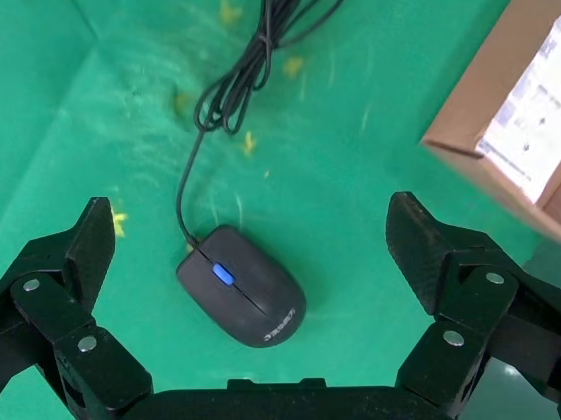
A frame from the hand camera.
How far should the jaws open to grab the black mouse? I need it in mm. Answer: Around 63 millimetres across.
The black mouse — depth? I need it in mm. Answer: That's 310 millimetres.
